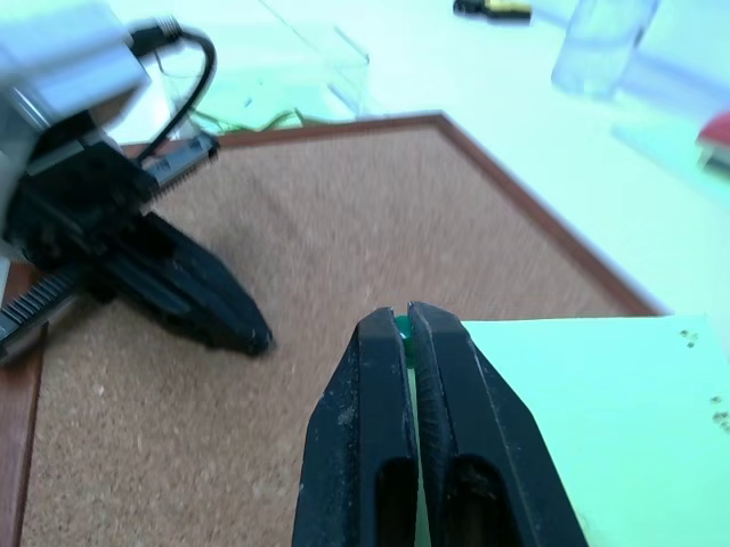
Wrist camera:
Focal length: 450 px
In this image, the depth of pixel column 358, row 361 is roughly 2.9 inches.
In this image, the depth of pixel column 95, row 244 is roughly 6.8 inches.
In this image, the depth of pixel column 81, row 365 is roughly 6.9 inches.
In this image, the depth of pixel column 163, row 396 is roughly 6.7 inches.
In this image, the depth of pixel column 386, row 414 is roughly 2.5 inches.
